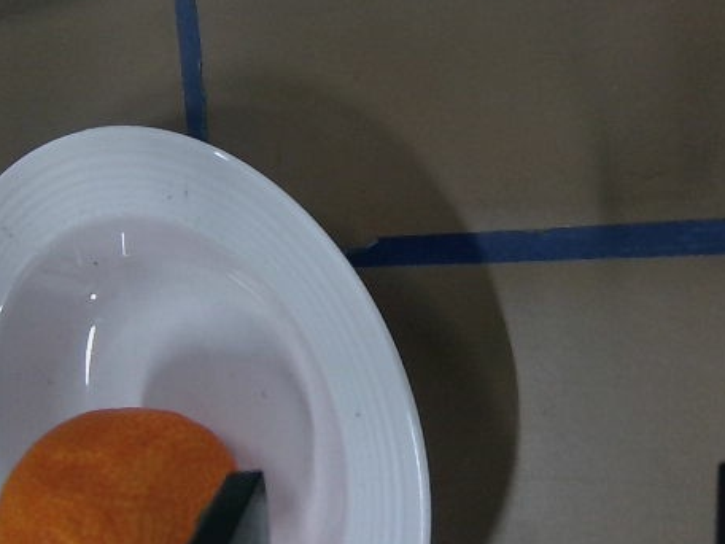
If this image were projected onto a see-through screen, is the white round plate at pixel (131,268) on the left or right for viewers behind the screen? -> Right
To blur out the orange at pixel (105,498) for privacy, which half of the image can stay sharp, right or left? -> Right
